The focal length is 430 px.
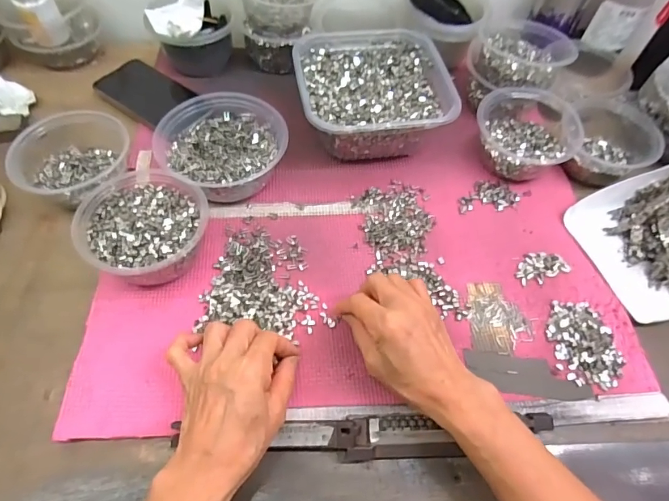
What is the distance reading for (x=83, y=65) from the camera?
609 millimetres

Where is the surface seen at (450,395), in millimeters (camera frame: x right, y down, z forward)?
(85, 107, 316)

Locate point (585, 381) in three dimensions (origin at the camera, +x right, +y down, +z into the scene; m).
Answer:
(0.228, 0.119, 0.390)

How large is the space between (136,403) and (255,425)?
0.13m

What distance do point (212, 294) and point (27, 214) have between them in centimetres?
23.2

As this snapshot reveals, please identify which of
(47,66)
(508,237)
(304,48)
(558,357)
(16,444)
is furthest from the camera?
(47,66)

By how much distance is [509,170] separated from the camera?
0.49 m

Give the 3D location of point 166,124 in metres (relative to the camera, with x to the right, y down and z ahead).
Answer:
(-0.180, -0.135, 0.461)

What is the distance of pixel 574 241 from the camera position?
0.48m

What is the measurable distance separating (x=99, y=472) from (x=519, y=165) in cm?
49.9

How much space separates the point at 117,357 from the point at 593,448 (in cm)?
42.1

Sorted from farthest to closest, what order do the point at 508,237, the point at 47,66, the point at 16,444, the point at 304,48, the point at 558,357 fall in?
the point at 47,66 > the point at 304,48 > the point at 508,237 > the point at 558,357 > the point at 16,444

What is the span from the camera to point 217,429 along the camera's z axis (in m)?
0.30

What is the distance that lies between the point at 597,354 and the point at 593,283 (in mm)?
84

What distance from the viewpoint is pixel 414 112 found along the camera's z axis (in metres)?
0.49

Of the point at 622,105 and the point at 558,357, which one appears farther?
the point at 622,105

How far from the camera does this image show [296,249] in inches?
17.70

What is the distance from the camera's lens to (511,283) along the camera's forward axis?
17.42 inches

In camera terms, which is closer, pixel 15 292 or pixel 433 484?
pixel 433 484

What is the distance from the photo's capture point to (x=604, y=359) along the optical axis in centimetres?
39.6

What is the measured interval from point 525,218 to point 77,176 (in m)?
0.49

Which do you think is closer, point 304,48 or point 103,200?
point 103,200

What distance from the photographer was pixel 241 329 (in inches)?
13.92
